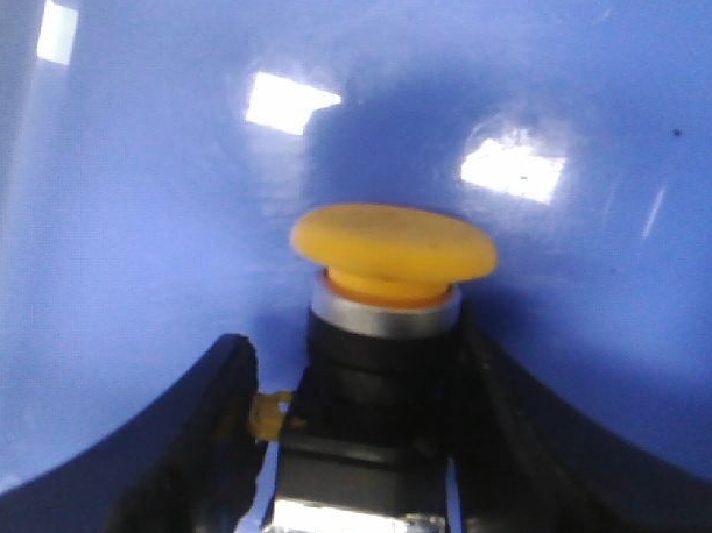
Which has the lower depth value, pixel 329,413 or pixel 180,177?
pixel 329,413
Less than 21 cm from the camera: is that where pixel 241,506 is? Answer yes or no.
yes
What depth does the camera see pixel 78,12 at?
12.2 cm
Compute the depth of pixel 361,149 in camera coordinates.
12.3 cm
